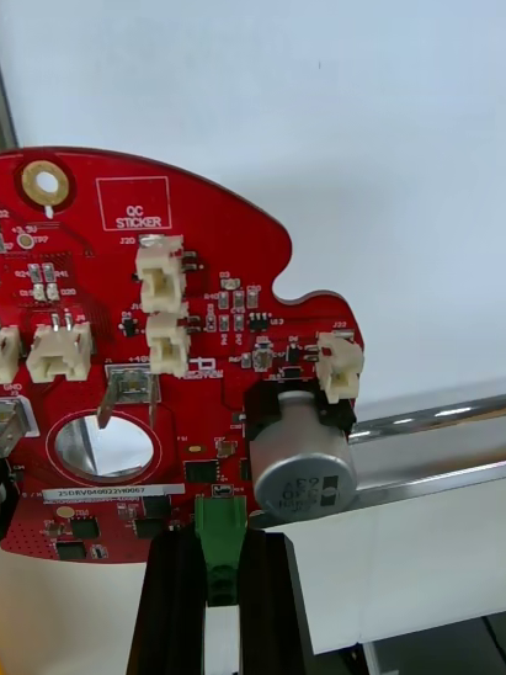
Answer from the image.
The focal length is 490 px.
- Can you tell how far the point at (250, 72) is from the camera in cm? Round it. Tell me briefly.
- Close to 15 centimeters.
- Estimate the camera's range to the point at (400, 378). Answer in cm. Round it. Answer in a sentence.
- It's about 23 centimeters away.
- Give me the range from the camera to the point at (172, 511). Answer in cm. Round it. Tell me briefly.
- 11 centimeters or so.
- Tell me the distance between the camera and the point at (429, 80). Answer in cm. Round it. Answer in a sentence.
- It's 17 centimeters away.
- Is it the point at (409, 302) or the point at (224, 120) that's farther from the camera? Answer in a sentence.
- The point at (409, 302) lies farther out.
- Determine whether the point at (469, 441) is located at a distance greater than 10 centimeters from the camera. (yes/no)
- yes
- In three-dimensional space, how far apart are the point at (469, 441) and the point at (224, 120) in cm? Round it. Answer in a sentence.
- It's about 18 centimeters.
